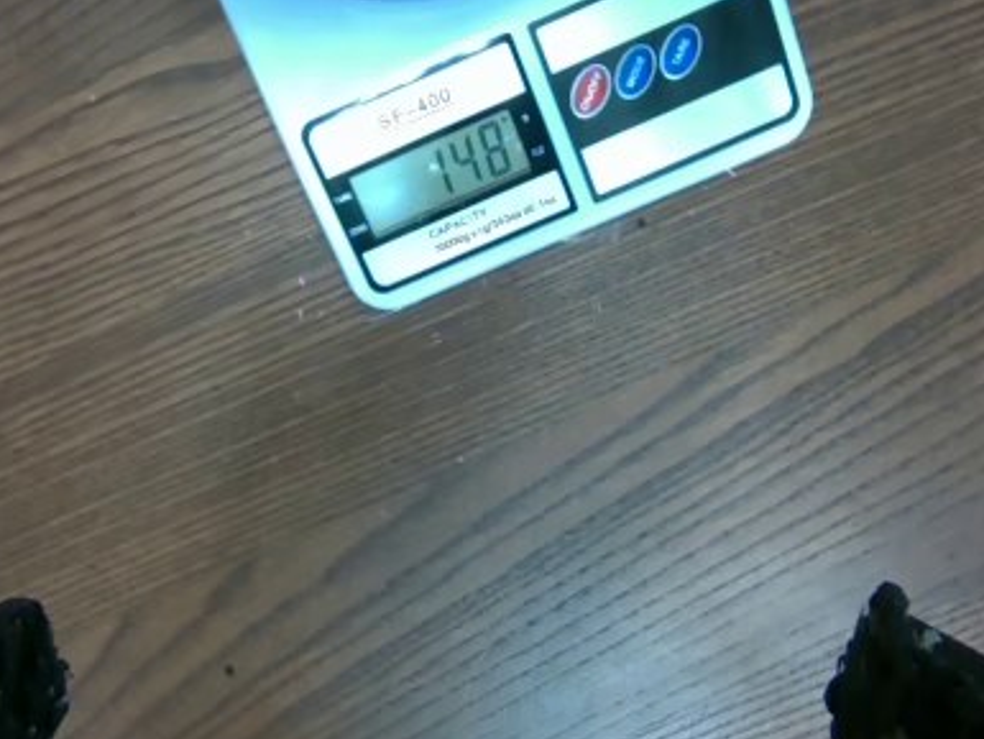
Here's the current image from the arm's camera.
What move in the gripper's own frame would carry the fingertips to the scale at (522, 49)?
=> It's 0.017 metres right, 0.046 metres up and 0.188 metres forward in the gripper's frame.
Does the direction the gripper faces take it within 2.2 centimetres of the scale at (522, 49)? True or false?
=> false
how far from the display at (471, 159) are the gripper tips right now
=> Around 0.182 metres, I'd say.
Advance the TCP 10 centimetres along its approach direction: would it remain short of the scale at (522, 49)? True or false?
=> true
